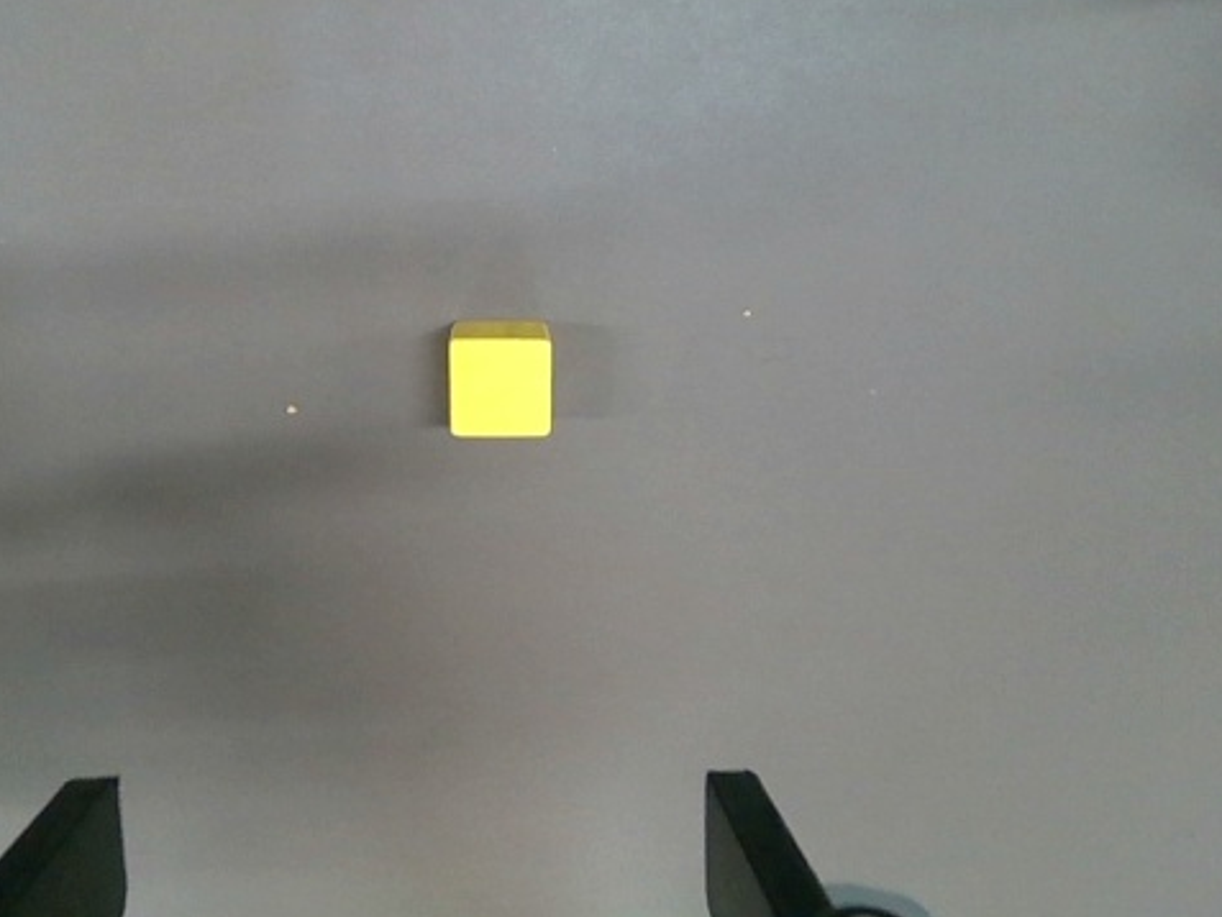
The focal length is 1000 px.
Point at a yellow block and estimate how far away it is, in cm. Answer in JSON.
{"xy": [500, 357], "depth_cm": 48.3}
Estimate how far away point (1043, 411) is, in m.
0.533
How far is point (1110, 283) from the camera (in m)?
0.512
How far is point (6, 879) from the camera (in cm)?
12.6
